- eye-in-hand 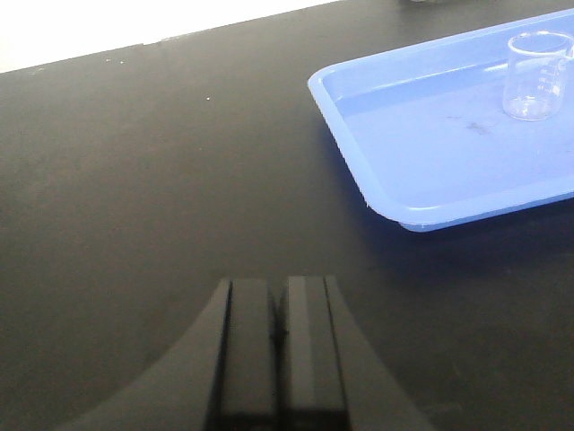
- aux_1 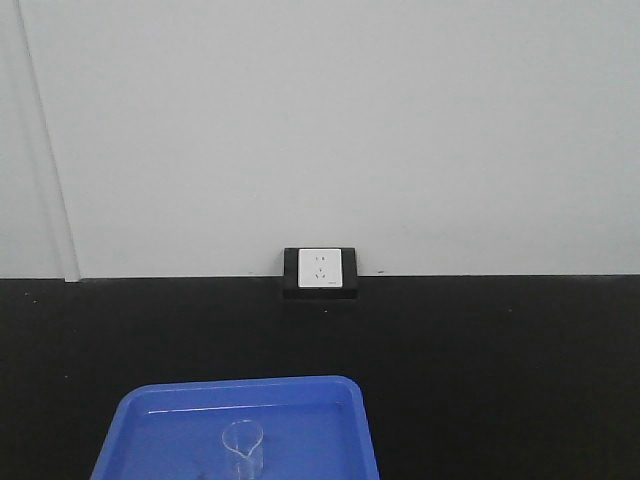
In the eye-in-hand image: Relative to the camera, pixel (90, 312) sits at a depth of 29.3 centimetres.
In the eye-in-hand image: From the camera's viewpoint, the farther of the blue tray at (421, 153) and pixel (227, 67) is pixel (227, 67).
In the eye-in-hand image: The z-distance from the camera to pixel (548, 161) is 32.7 centimetres.
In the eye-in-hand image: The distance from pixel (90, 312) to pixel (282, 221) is 14.4 centimetres.
